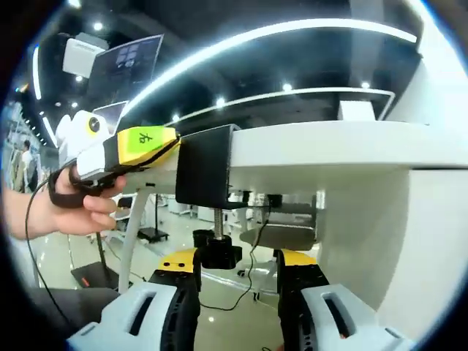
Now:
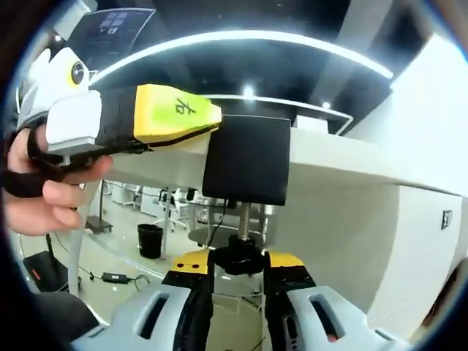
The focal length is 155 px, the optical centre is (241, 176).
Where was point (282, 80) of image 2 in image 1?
[315, 69]
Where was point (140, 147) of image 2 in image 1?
[135, 167]
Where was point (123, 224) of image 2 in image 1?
[181, 232]
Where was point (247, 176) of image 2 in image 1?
[194, 177]
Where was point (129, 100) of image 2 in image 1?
[115, 143]
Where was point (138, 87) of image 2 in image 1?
[118, 134]
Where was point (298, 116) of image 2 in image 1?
[341, 102]
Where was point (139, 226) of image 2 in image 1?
[194, 232]
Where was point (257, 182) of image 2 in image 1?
[200, 181]
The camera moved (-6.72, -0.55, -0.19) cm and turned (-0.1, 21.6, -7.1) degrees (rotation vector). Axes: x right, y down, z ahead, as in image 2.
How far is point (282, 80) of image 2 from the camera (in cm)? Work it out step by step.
In image 1: (315, 69)
Lens distortion: too large to triangulate
Depth by eye ≈ 250.3 cm
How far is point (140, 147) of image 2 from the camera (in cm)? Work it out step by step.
In image 1: (135, 167)
Lens distortion: too large to triangulate
Depth by eye ≈ 7.2 cm
